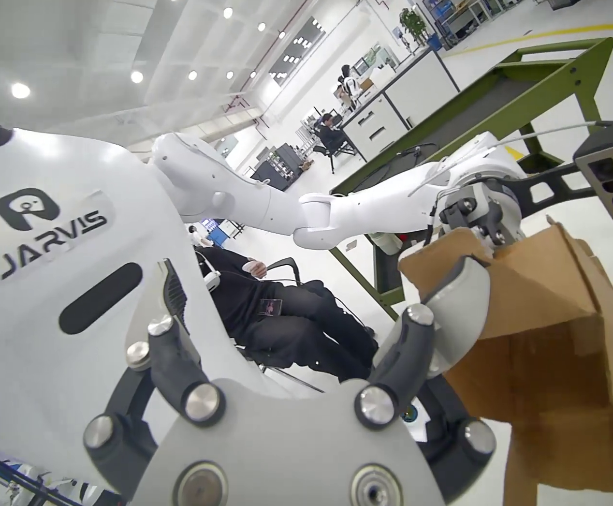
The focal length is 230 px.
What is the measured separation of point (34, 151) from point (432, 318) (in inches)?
11.81

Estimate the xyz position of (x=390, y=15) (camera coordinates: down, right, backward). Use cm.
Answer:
(-518.7, 184.0, -463.5)

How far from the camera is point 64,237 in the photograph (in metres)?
0.14

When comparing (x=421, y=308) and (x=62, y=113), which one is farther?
(x=62, y=113)

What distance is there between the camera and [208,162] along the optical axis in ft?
1.17

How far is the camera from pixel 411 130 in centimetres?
80.1

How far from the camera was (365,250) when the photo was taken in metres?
2.05

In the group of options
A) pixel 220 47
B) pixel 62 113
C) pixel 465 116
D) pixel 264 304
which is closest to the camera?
pixel 465 116

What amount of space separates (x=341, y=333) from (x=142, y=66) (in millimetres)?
5213

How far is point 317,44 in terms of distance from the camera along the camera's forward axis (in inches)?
203.52

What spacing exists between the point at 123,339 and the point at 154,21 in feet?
16.56

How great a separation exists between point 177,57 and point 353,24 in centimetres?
393.9

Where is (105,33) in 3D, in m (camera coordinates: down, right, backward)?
(-3.011, -2.739, -2.633)

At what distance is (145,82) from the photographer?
377.0cm

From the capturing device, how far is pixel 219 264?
113.9 cm

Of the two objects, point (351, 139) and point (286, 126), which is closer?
point (351, 139)

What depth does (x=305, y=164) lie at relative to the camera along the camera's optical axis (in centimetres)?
535.1

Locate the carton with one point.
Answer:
[538,333]
